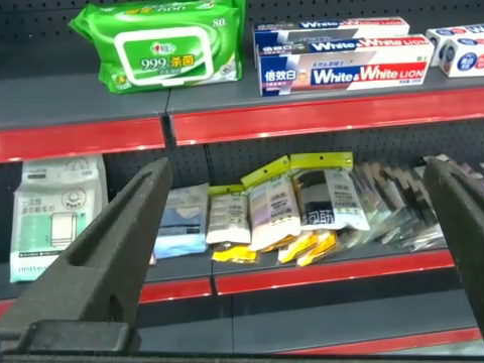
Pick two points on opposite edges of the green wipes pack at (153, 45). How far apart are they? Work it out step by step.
Physical size ≈ 18.0 cm
Endpoints: (97, 48), (240, 42)
Apparent size = √((240 - 97)² + (48 - 42)²) = 143 px
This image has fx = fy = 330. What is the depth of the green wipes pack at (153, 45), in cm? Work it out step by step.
Distance = focal length · physical size / apparent size = 330 · 18.0 / 143 = 41.5 cm
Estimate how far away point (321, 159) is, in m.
0.82
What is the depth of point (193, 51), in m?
0.43
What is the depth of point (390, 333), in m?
0.94
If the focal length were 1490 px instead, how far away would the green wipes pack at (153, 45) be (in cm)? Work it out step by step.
Distance = focal length · physical size / apparent size = 1490 · 18.0 / 143 = 187.6 cm
